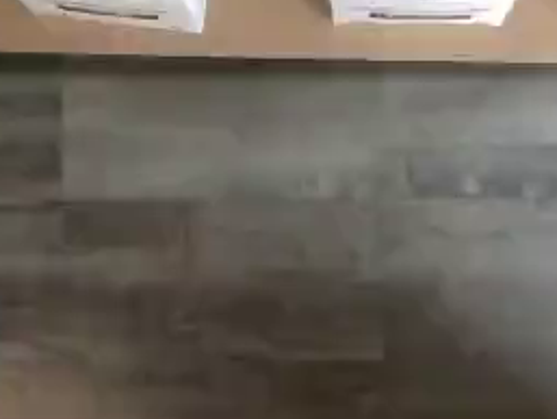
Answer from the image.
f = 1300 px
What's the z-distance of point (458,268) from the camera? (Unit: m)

Approximately 1.00 m.

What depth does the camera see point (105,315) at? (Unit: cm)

It's roughly 102 cm from the lens.

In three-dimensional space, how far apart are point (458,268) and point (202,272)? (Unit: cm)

The distance is about 20 cm.

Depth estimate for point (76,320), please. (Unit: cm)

Estimated at 102 cm.

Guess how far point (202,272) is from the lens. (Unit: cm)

The depth is 101 cm.

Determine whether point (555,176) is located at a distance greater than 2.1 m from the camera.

no

